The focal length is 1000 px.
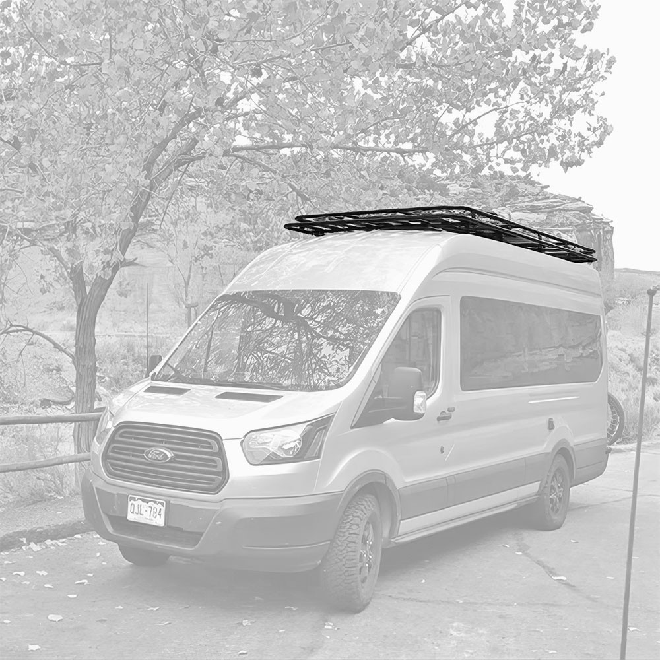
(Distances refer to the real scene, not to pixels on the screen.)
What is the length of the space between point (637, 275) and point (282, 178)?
6183 cm

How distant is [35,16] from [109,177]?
9.29 ft

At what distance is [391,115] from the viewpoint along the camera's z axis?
11.8m

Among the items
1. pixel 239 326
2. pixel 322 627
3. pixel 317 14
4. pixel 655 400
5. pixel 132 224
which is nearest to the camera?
pixel 322 627

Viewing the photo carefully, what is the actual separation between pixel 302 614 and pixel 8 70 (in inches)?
305

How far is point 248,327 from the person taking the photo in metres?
7.34

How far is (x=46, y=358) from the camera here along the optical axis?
30.9 metres

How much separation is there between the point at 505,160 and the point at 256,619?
7.26m

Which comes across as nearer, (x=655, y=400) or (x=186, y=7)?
(x=186, y=7)

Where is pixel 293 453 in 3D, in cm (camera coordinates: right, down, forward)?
(-23, 76, 616)

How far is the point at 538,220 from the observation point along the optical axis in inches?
1192

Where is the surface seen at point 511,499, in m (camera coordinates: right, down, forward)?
(1.58, 1.47, 8.69)

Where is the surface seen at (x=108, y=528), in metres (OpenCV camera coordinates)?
(-1.47, 1.32, 6.63)

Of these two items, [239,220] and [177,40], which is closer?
[177,40]

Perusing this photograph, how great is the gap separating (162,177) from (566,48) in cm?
479

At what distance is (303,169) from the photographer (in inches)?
453

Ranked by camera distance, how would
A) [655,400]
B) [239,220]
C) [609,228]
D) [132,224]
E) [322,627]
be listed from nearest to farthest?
[322,627] < [132,224] < [239,220] < [655,400] < [609,228]

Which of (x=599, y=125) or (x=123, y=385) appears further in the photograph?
(x=123, y=385)

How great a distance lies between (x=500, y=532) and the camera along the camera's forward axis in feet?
30.3

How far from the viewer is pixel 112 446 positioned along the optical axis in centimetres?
668

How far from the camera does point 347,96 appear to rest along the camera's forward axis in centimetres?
981

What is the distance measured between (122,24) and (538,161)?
507 cm

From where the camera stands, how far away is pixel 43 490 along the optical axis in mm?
9680
